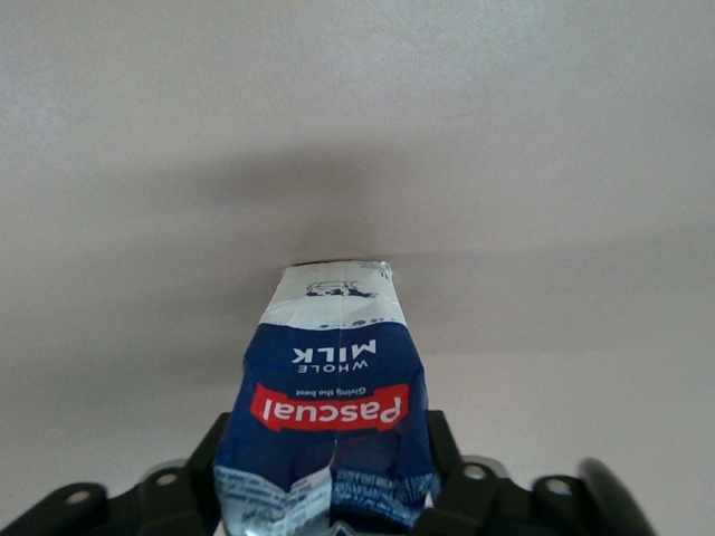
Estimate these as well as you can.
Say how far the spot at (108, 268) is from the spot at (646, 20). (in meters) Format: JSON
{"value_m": 0.374}
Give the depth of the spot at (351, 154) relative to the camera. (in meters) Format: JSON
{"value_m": 0.274}
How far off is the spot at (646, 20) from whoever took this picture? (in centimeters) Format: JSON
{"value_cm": 24.3}
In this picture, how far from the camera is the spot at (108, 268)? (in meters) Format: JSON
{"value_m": 0.305}
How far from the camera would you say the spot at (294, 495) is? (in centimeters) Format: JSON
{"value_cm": 11.9}
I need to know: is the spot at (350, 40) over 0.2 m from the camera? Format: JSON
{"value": true}
